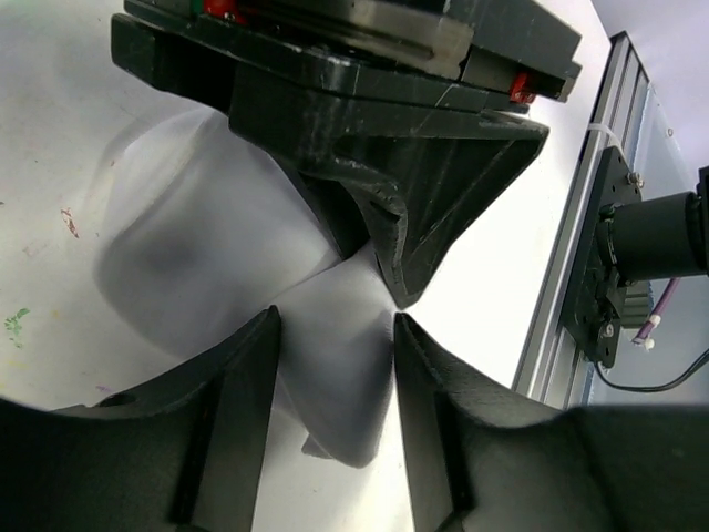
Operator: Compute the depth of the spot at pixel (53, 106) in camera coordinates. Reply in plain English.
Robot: The distance between the lens and the spot at pixel (53, 106) is 129 mm.
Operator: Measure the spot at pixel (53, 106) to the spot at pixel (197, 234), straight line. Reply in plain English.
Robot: A straight line from the spot at pixel (53, 106) to the spot at pixel (197, 234) would be 56 mm long.
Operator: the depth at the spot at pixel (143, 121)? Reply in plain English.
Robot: The spot at pixel (143, 121) sits 145 mm from the camera.
